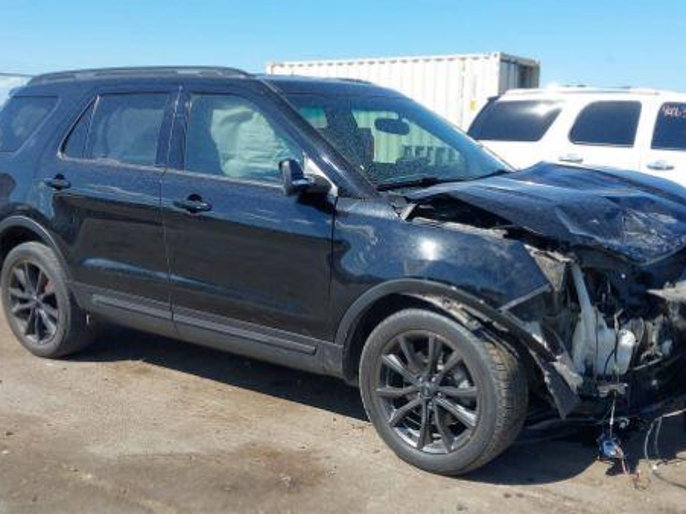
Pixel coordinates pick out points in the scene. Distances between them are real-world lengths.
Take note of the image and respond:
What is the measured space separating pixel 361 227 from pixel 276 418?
1330 mm

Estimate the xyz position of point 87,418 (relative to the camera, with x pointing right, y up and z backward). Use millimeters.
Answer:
(-1467, -931, -4701)

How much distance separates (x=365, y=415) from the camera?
186 inches

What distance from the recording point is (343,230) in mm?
4094

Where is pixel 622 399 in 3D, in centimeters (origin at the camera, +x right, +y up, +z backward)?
(135, -68, -388)

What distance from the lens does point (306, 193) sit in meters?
4.17

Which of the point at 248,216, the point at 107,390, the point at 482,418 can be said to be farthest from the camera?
the point at 107,390

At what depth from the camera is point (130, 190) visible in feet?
16.3

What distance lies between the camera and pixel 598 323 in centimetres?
381

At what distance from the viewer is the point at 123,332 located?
21.3ft

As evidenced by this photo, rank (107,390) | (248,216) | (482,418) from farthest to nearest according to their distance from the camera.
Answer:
(107,390), (248,216), (482,418)

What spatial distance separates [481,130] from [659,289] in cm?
587

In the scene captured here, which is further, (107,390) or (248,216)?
(107,390)

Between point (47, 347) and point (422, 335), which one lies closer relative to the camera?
point (422, 335)

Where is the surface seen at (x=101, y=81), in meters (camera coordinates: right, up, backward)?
(-1.59, 1.15, -5.49)

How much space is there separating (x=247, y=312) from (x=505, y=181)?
5.18ft

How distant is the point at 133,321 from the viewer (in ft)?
16.9

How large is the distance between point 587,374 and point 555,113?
611cm

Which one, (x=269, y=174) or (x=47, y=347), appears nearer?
(x=269, y=174)

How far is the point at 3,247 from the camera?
5.99 meters

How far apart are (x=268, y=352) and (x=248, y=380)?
919 millimetres

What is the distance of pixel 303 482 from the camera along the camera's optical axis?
153 inches

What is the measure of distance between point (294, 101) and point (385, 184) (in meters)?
0.75
